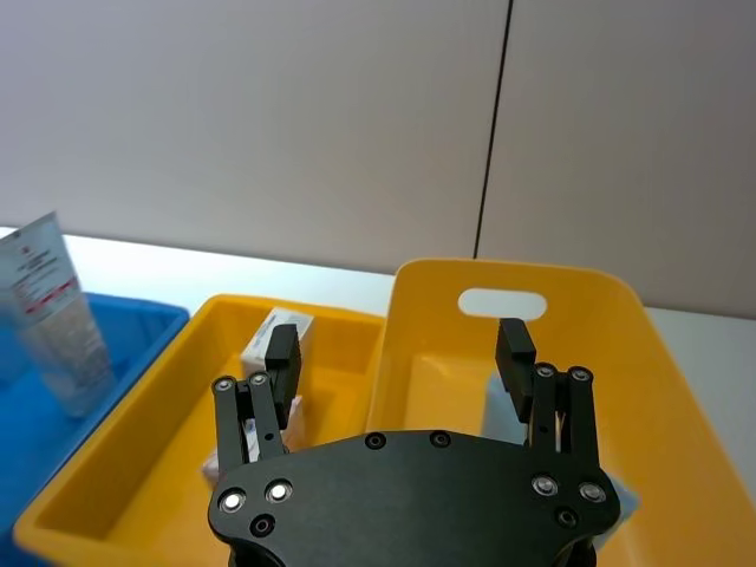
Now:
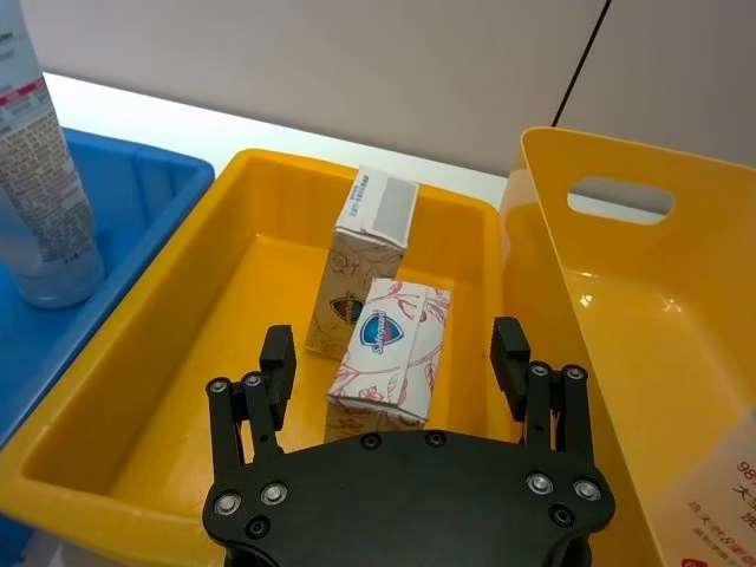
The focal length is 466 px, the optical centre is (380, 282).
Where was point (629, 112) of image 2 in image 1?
[517, 229]
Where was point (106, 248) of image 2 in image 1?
[125, 372]
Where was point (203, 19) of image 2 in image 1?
[202, 197]
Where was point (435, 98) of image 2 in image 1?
[372, 233]
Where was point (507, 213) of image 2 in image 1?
[395, 325]
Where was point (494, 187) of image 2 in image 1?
hidden
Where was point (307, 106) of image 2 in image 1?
[282, 247]
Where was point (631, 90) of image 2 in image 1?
[512, 214]
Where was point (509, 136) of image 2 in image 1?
[435, 254]
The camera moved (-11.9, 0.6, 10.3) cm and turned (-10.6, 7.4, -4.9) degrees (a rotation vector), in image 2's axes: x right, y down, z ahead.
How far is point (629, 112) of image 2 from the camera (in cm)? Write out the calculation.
In image 1: (517, 229)
Lens distortion: small
With the camera's turn undone = (517, 229) rotated by (10.6, -7.4, 4.9) degrees = (465, 151)
Parallax in x = 465 - 629 = -164 px
Pixels from centre = 465 - 380 = 85 px
Depth = (focal length * move right - pixels from centre * move ahead) / parallax = (466 * (-11.9) - 85 * 10.3) / (-164) = (-5545.4 - 875.5) / (-164) = -6420.9 / (-164) = 39.2 cm
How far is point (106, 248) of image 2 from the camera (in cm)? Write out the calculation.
In image 1: (125, 372)
Lens distortion: small
With the camera's turn undone = (125, 372) rotated by (10.6, -7.4, 4.9) degrees = (41, 262)
Parallax in x = 41 - 106 = -65 px
Pixels from centre = 41 - 380 = -339 px
Depth = (focal length * move right - pixels from centre * move ahead) / parallax = (466 * (-11.9) - (-339) * 10.3) / (-65) = (-5545.4 - (-3491.7)) / (-65) = -2053.7 / (-65) = 31.6 cm
